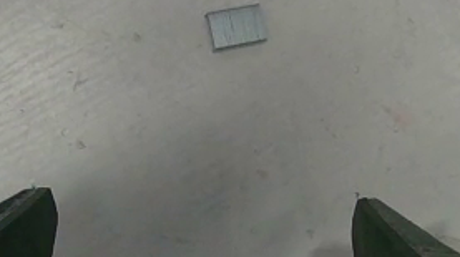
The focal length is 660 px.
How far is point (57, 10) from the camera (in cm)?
20.9
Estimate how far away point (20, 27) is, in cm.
20.6
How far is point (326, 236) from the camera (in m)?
0.228
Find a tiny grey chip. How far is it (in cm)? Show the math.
Pixel: (238, 27)
Edge pixels: (212, 31), (264, 21)
Apparent size = √((264 - 212)² + (31 - 21)²) = 53 px
Real size ≈ 1.8 cm
Depth = focal length × real size / apparent size = 660 × 1.8 / 53 = 22.4 cm
